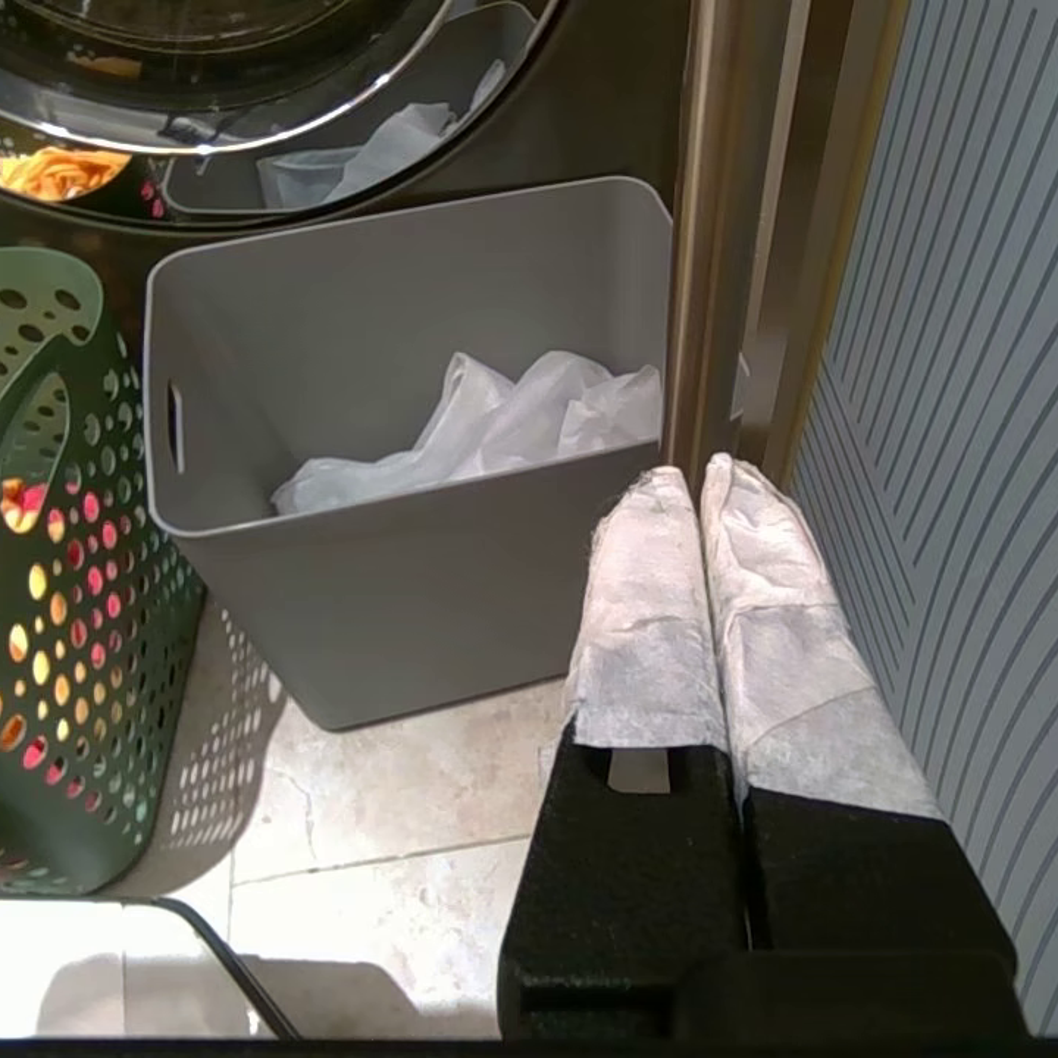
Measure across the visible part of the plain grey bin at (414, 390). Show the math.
Actual size ≈ 37.4 cm
Edges: (383, 214), (469, 698)
Size in pixels = √((469 − 383)² + (698 − 214)²) = 492 px
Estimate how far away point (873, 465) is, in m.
0.36
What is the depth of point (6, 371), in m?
0.71
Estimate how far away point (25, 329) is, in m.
0.69
